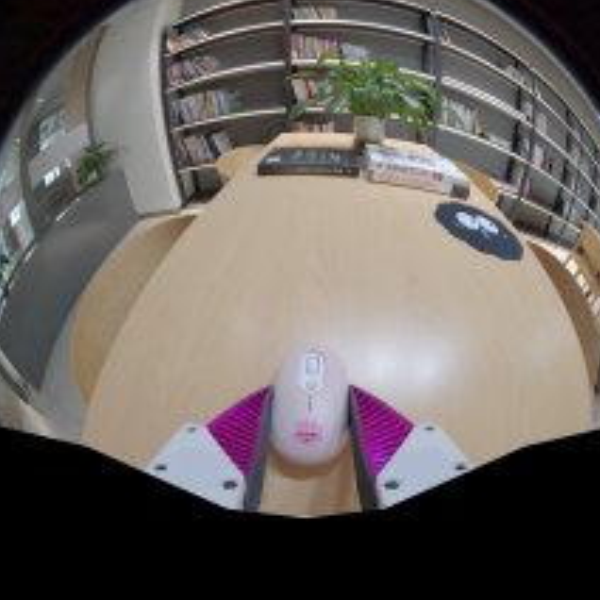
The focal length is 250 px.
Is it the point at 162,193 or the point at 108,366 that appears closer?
the point at 108,366

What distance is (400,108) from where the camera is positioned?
0.477m

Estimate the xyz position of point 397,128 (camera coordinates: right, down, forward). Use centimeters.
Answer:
(86.4, -152.6, 168.5)

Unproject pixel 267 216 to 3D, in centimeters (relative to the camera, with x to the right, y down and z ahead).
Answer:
(-5.7, -14.4, 40.8)

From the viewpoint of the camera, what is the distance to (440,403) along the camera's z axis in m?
0.188

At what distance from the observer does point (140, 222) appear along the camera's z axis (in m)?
2.222

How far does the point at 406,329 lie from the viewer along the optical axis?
0.246 m

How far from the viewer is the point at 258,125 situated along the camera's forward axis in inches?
72.31

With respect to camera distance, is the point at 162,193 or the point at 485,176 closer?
the point at 485,176

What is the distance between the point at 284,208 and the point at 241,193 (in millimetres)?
125

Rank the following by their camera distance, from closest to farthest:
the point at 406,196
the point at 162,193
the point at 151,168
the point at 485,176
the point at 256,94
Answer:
the point at 406,196 → the point at 485,176 → the point at 256,94 → the point at 151,168 → the point at 162,193

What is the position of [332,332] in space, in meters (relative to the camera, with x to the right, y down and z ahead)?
(0.033, 0.033, 0.248)

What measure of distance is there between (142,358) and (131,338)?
0.127 feet

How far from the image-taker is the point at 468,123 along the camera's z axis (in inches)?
50.55

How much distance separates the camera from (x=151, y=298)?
0.287 metres

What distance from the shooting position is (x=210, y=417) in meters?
0.190

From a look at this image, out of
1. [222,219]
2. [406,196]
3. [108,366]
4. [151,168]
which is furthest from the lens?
[151,168]

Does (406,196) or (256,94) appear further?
(256,94)

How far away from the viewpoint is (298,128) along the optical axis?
65.79 inches

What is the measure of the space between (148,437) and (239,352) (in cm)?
13.1

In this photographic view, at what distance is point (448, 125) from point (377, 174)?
5.816 feet

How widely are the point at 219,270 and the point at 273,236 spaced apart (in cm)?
10.0

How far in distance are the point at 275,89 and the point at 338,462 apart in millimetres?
2403
